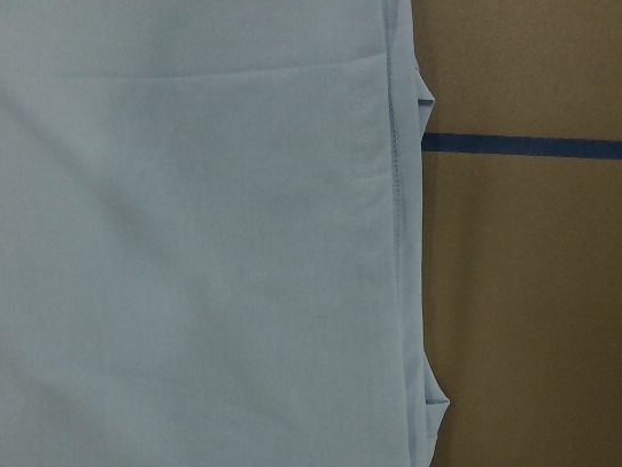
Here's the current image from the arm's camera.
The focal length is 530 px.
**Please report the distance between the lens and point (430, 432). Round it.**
11 inches.

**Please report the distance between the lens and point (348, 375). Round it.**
11 inches.

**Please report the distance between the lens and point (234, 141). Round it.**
12 inches.

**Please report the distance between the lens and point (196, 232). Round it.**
12 inches.

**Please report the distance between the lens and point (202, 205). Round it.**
12 inches.

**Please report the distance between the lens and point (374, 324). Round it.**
11 inches.

